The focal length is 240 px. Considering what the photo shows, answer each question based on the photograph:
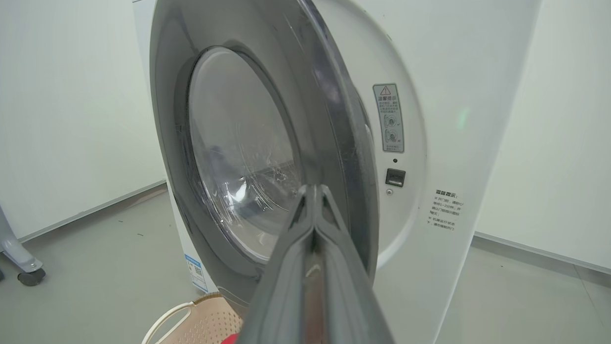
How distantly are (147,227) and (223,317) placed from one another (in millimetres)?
635

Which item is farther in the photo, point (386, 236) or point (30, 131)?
point (30, 131)

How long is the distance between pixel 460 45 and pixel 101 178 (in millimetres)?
1170

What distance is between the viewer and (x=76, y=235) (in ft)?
2.91

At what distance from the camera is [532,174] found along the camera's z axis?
0.67m

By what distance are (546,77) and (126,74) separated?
1326mm

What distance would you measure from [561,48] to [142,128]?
4.535 ft

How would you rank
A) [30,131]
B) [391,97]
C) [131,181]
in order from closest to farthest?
1. [391,97]
2. [30,131]
3. [131,181]

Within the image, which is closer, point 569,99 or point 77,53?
point 569,99

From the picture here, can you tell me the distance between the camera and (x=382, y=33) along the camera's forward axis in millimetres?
225

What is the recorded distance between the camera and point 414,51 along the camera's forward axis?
8.53 inches

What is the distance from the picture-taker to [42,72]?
677mm

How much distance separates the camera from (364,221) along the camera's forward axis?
0.14 m

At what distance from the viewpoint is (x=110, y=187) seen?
37.41 inches

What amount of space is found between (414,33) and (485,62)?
0.207ft

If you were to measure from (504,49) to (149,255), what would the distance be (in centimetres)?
99.0

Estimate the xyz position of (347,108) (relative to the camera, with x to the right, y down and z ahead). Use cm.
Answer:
(2.1, -3.2, 12.2)

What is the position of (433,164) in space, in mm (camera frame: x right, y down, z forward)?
(128, -7, 242)

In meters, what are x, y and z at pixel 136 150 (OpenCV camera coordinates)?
(-0.711, -0.090, 1.006)

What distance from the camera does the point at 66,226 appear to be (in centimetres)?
93.0

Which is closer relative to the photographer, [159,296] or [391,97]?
[391,97]

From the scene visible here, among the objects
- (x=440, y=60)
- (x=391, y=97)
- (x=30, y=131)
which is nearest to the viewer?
(x=440, y=60)

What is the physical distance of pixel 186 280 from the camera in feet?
2.33
